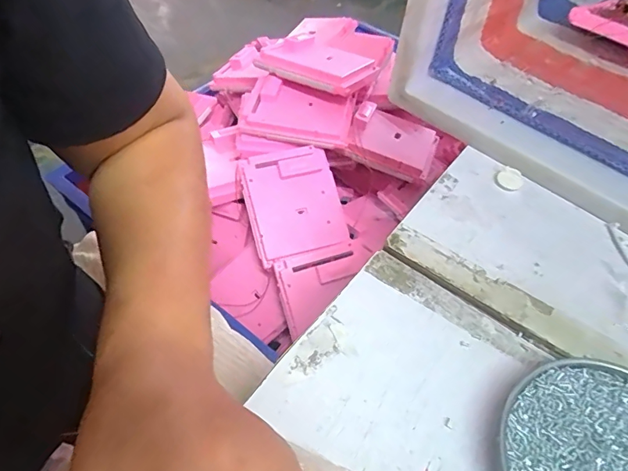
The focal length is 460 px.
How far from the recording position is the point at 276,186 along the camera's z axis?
2.173 feet

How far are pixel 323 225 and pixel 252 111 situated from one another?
0.207m

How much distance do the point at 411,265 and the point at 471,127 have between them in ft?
0.569

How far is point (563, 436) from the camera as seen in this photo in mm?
283

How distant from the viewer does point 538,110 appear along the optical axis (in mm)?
469

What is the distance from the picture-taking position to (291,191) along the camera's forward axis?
66.6 cm

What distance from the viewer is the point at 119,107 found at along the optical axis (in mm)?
271

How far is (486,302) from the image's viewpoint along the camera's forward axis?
349mm

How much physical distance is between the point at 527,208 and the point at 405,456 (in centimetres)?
24.7

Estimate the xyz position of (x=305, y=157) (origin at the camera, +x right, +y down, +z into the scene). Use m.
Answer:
(-0.012, -0.114, 0.680)

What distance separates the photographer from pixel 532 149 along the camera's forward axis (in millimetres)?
437

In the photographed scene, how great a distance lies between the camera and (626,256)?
1.255 feet

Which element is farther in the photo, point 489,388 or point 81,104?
point 489,388

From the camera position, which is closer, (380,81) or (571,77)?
(571,77)

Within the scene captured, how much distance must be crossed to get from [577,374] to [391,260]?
14.9 cm

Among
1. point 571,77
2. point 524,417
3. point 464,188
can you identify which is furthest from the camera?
point 571,77

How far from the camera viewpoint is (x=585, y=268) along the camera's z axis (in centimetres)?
37.4

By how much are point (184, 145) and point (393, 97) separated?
268mm

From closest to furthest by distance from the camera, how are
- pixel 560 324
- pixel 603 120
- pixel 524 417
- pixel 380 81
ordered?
pixel 524 417 → pixel 560 324 → pixel 603 120 → pixel 380 81

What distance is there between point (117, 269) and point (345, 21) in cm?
85.1

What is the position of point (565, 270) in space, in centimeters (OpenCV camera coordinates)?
(20.0, 2.8, 37.0)

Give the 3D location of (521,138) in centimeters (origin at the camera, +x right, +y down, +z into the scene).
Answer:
(19.9, -9.3, 44.6)

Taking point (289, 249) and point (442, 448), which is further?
point (289, 249)
